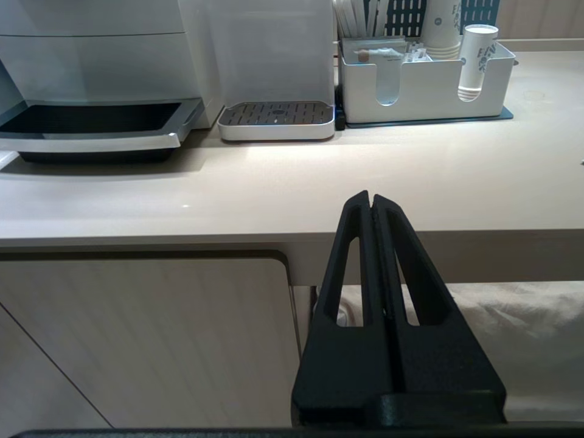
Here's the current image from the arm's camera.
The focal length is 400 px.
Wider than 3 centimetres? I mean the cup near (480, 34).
yep
